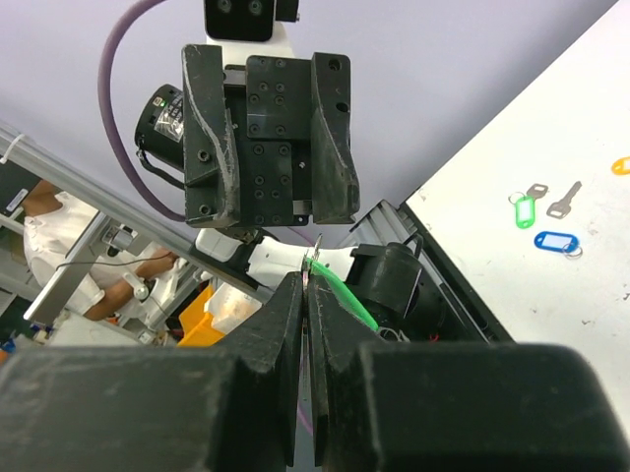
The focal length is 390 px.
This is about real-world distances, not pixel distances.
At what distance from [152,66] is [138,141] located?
33.3cm

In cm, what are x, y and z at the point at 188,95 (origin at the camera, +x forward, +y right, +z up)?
(20.3, -6.5, 7.3)

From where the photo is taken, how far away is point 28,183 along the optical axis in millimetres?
716

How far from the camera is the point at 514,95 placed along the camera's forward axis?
0.674 meters

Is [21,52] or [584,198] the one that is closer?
[584,198]

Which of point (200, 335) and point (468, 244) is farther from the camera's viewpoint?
point (200, 335)

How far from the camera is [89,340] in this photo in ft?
8.052

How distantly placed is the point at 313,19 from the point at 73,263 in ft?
2.106

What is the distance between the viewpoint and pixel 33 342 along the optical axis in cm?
235.8

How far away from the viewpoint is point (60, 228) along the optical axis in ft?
4.250

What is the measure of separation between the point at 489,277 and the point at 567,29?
46.1cm

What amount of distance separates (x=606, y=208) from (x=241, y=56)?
1.359ft

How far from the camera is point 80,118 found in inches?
22.64

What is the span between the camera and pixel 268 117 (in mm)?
227

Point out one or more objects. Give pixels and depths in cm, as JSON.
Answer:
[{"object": "lone blue tag", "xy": [556, 241], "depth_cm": 44.1}, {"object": "loose key", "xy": [563, 200], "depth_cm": 46.2}, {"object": "yellow tag", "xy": [619, 165], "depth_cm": 43.3}]

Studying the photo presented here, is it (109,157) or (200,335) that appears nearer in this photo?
(109,157)

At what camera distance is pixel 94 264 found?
0.860 m

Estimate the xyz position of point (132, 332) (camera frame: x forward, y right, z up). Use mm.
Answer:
(2628, -1232, -671)
